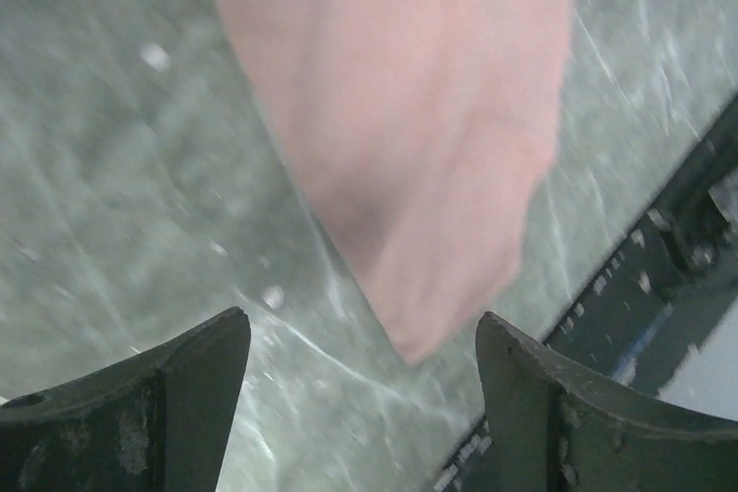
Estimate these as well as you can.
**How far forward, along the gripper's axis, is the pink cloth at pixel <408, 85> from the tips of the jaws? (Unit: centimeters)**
10.2 centimeters

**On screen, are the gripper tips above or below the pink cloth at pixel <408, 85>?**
below

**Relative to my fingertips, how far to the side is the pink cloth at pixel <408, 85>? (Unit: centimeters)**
1.7 centimeters to the right

